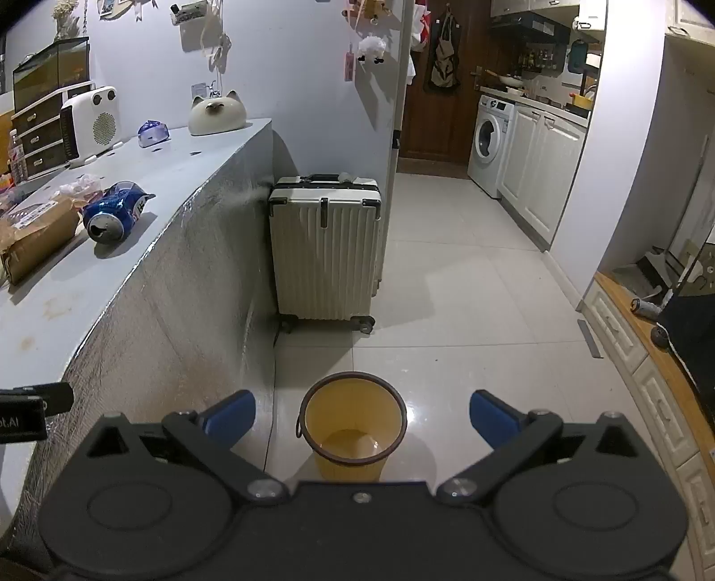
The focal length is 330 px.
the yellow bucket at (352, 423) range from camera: 92.4 centimetres
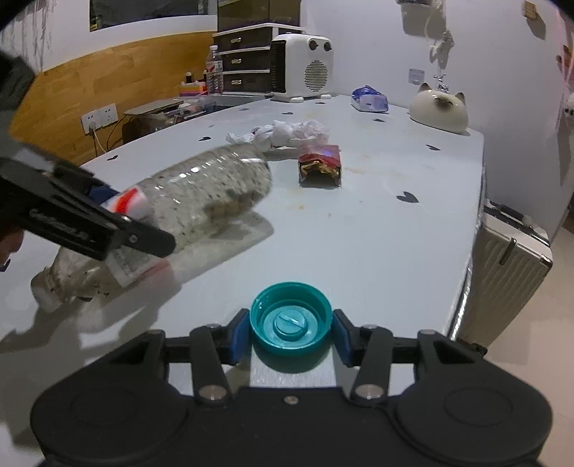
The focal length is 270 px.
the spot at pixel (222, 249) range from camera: 22.9 centimetres
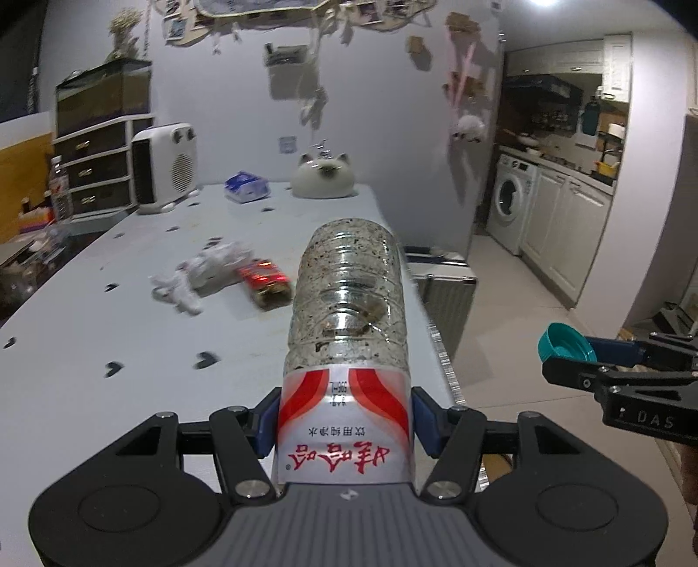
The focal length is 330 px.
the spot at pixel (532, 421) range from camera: 8.7 centimetres
